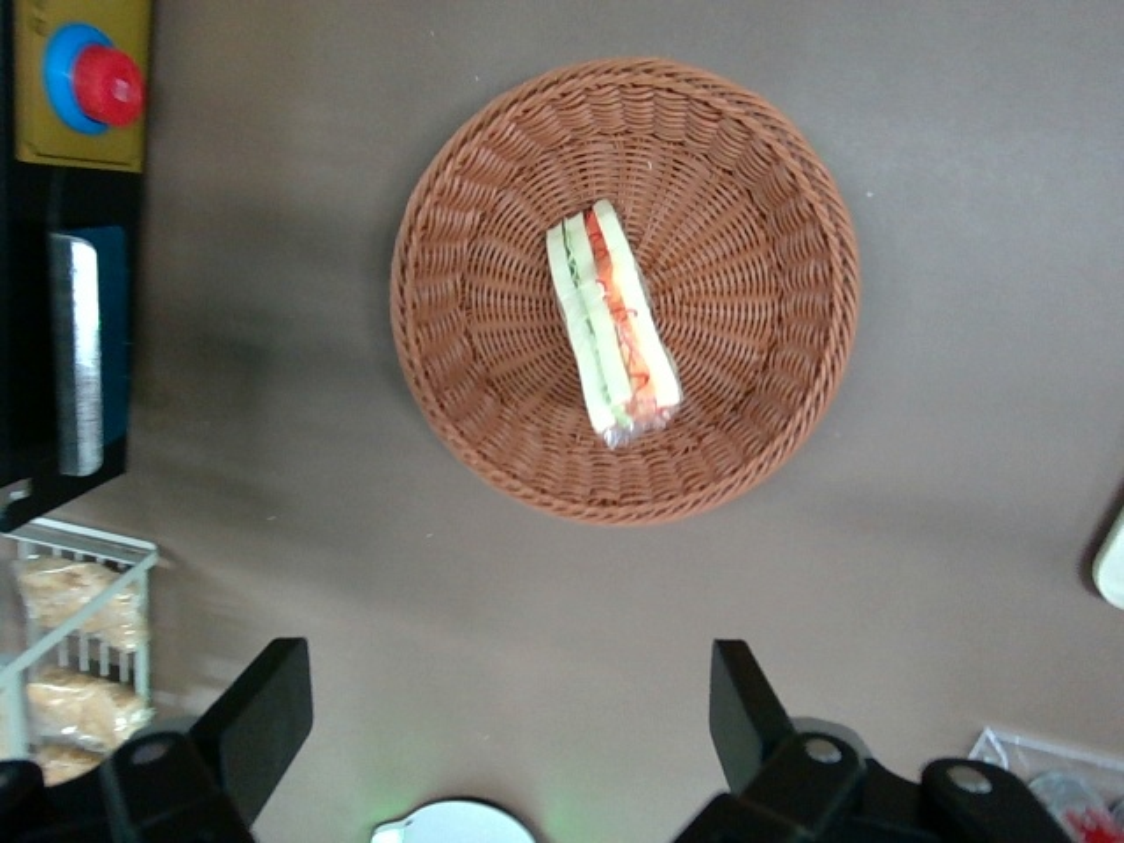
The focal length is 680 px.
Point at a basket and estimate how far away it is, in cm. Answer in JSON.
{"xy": [756, 264], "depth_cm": 45.2}
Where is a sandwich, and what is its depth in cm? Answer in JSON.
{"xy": [612, 325], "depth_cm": 39.6}
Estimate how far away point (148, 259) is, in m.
0.503
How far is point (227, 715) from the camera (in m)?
0.115
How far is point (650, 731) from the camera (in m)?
0.612
